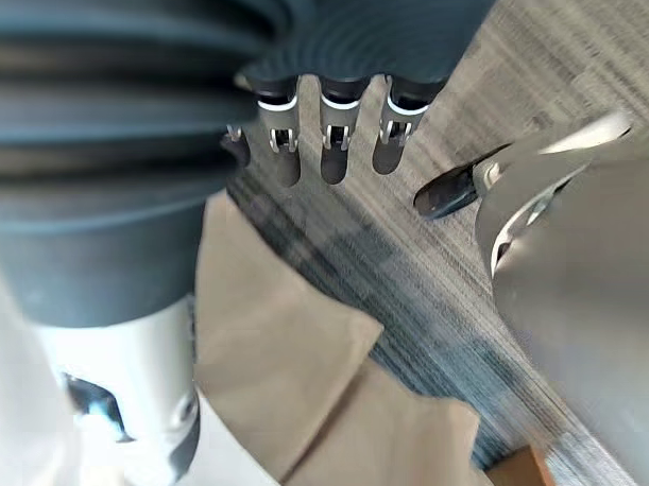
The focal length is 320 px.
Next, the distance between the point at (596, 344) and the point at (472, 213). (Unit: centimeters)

Best guess: 45.6 cm.

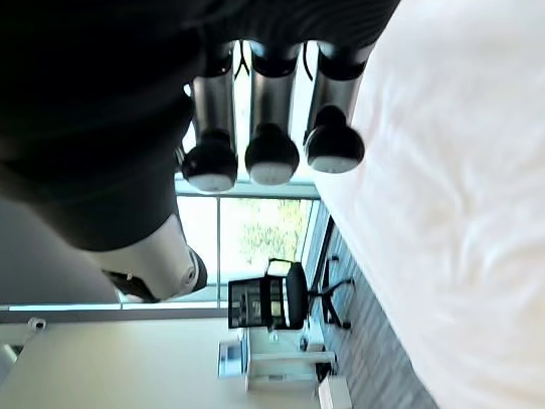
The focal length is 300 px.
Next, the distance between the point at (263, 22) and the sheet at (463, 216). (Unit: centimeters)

Best guess: 38.6 cm.

